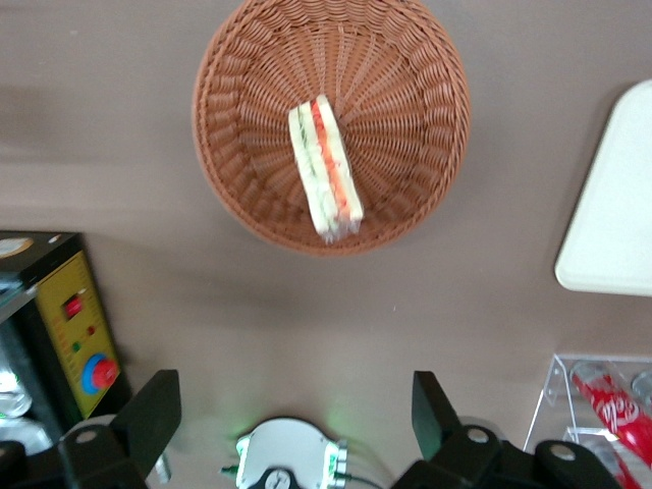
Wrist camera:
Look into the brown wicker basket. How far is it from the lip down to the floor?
4.4 cm
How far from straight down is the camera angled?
27°
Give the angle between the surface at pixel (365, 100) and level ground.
4°
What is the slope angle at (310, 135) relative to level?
52°
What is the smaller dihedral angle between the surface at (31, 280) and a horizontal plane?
90°
